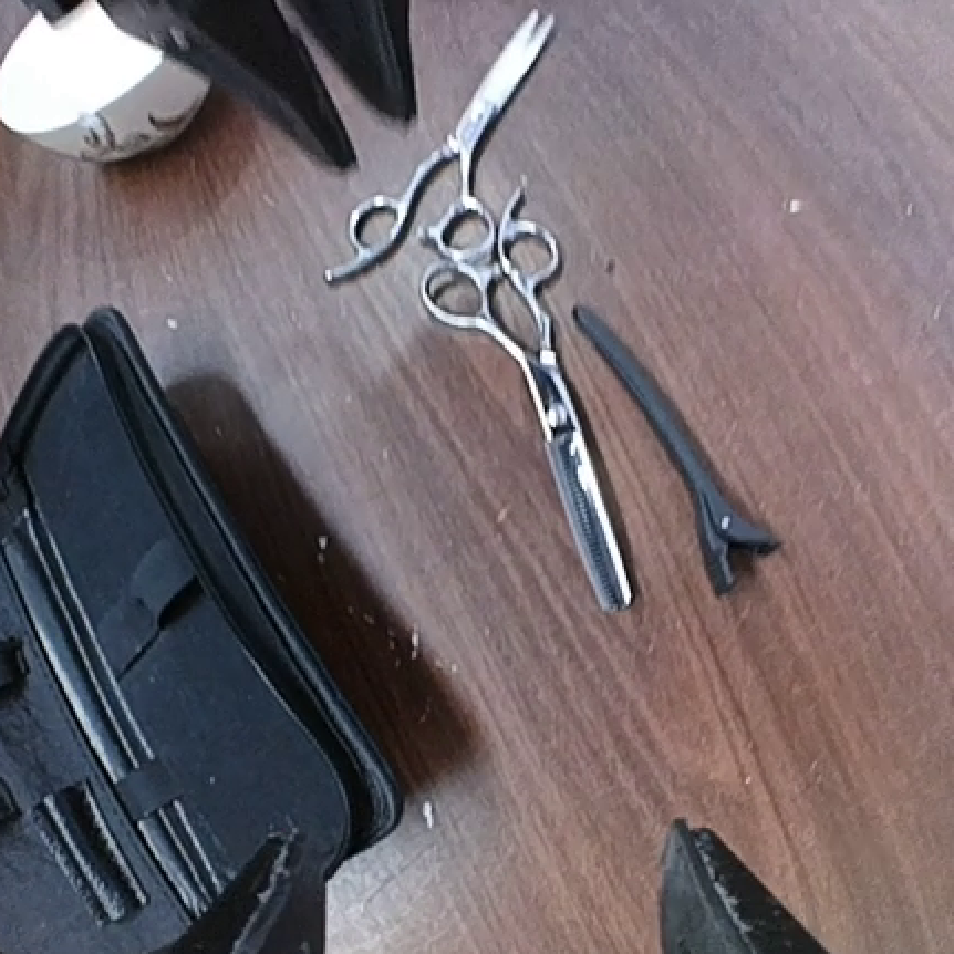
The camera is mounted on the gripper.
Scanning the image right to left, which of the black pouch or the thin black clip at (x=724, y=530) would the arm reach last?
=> the black pouch
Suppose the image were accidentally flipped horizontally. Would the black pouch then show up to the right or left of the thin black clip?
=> right
